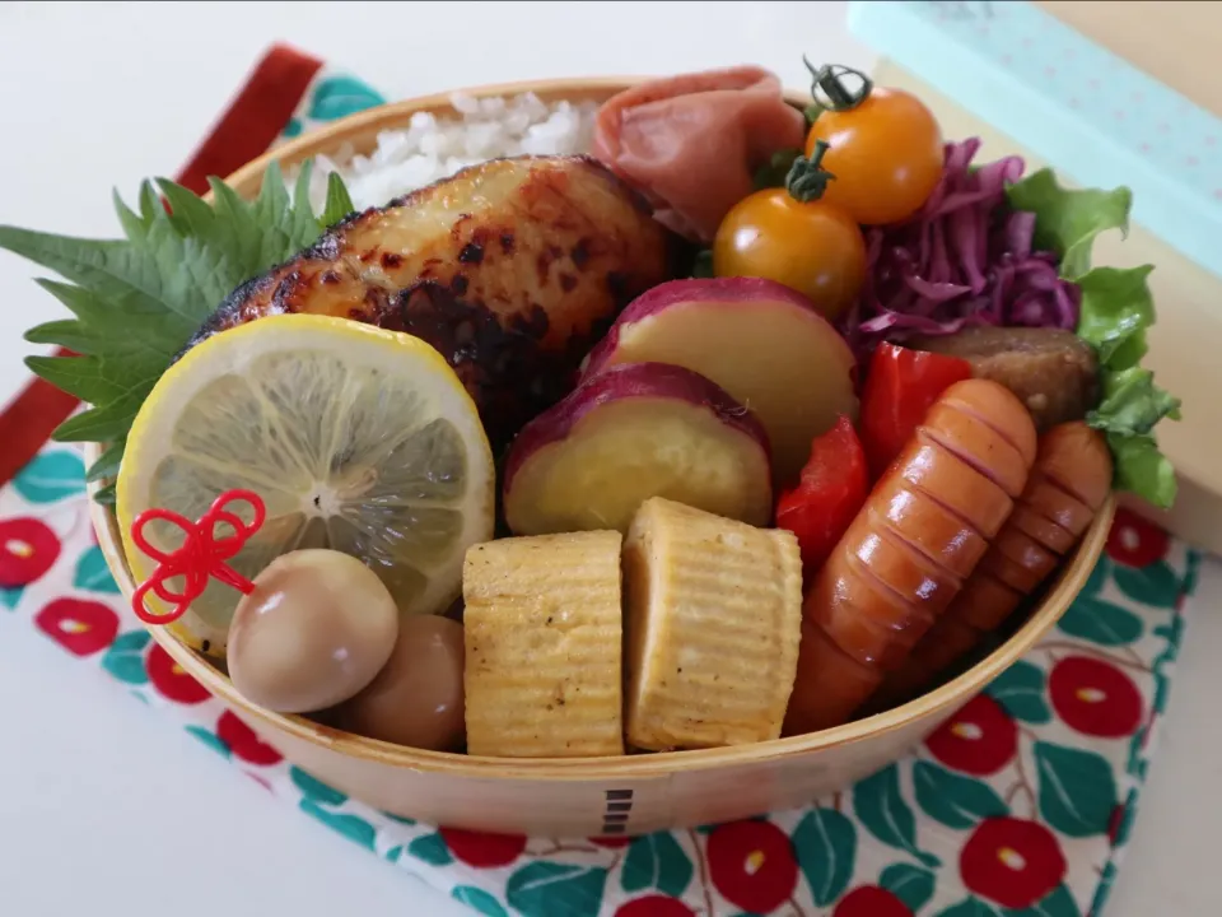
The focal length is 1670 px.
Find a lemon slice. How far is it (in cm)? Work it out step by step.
Location: (315, 457)
Edges: (126, 450), (493, 470)
Apparent size = √((493 - 126)² + (470 - 450)²) = 368 px
Real size ≈ 5.6 cm
Depth = focal length · real size / apparent size = 1670 · 5.6 / 368 = 25.4 cm
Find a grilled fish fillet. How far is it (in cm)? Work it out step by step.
Location: (483, 275)
Edges: (200, 329), (674, 252)
Apparent size = √((674 - 200)² + (329 - 252)²) = 480 px
Real size ≈ 8.3 cm
Depth = focal length · real size / apparent size = 1670 · 8.3 / 480 = 28.9 cm
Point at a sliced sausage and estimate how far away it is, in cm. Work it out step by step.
Location: (909, 550)
Edges: (792, 734), (1008, 392)
Apparent size = √((1008 - 792)² + (734 - 392)²) = 404 px
Real size ≈ 6.6 cm
Depth = focal length · real size / apparent size = 1670 · 6.6 / 404 = 27.3 cm
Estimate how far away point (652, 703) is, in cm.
24.8
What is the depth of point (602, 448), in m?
0.269
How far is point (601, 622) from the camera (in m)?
0.249
